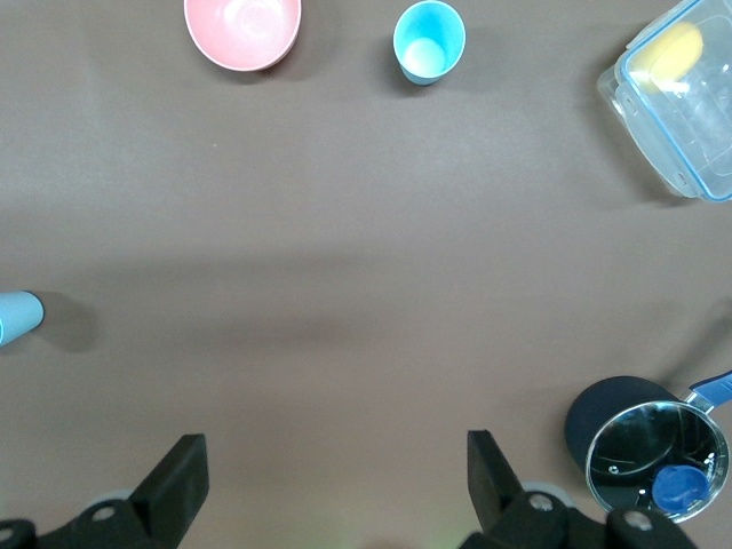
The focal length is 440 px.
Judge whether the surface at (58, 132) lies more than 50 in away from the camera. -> nope
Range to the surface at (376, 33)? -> approx. 21.4 in
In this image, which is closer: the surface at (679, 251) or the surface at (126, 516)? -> the surface at (126, 516)
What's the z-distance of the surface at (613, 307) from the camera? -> approx. 23.5 in
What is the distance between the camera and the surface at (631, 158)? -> approx. 22.0 in
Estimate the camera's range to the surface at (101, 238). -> approx. 24.0 in
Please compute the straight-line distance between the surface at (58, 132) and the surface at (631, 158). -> approx. 29.5 in
